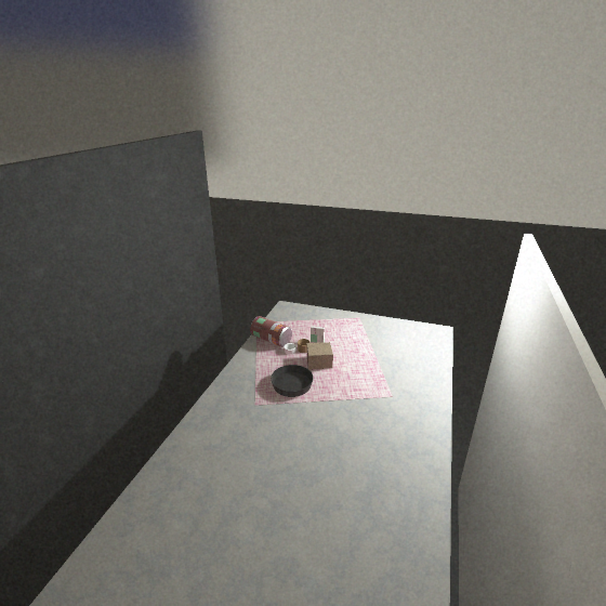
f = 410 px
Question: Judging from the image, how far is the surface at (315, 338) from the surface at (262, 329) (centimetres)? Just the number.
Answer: 16.6

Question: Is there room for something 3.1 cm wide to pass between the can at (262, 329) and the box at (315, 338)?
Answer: yes

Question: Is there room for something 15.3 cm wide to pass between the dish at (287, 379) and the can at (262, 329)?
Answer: no

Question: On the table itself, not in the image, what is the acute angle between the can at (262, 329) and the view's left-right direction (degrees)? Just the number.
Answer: 35

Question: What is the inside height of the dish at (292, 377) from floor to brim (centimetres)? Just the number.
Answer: 2.1

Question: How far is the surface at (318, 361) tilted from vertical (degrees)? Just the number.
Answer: 0

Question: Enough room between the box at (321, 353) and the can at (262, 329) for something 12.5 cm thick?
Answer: no

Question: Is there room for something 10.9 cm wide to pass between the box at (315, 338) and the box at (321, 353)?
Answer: no

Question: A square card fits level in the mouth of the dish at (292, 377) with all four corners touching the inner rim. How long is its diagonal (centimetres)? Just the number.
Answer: 11.0

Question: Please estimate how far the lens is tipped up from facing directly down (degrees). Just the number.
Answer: 62

